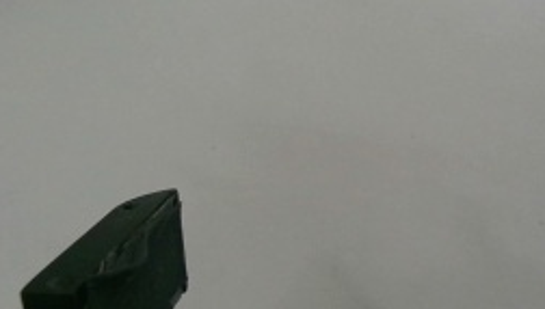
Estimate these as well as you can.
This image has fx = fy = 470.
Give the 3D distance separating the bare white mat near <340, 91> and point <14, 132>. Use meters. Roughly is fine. about 0.12 meters
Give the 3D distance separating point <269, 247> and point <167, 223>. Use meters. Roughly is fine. about 0.06 meters
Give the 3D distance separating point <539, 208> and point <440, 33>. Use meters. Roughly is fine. about 0.10 meters
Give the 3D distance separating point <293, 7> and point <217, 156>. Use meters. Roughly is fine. about 0.10 meters
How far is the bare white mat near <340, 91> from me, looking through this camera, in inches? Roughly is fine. about 8 inches
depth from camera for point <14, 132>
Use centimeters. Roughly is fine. about 18 centimeters
